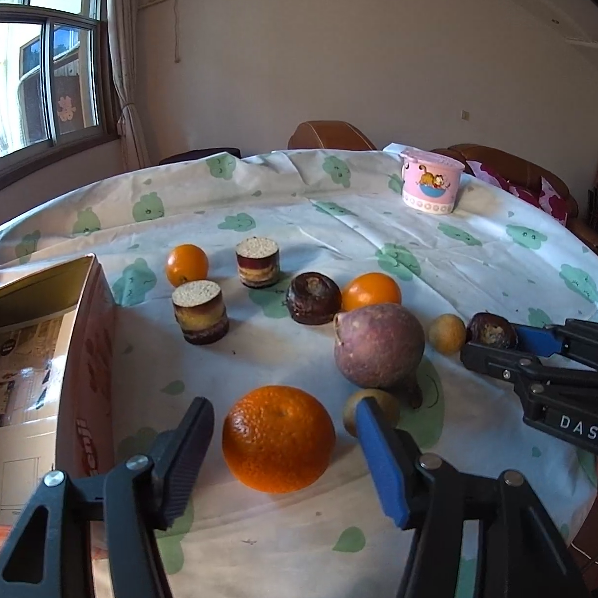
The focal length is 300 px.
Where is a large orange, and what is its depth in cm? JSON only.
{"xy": [278, 438], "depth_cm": 9.8}
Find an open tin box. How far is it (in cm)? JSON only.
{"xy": [91, 345], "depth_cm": 14.3}
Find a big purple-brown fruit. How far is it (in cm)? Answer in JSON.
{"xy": [378, 345], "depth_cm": 13.2}
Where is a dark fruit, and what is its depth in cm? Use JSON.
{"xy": [491, 331], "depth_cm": 15.9}
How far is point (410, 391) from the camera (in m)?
0.152
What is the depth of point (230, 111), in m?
1.907
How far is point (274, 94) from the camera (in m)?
1.829
